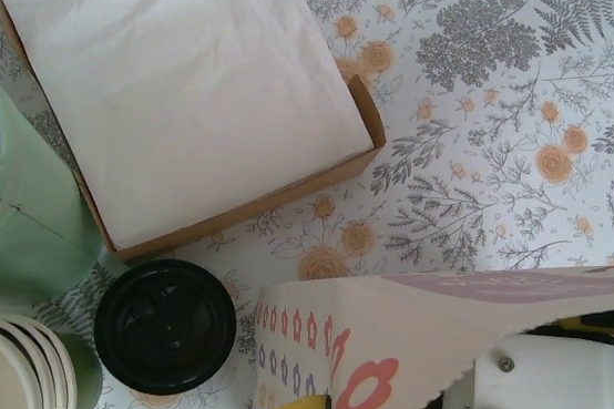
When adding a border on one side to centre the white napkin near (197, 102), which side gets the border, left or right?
left
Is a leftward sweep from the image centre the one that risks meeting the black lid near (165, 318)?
yes
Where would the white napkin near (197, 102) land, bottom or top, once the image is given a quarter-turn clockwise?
top
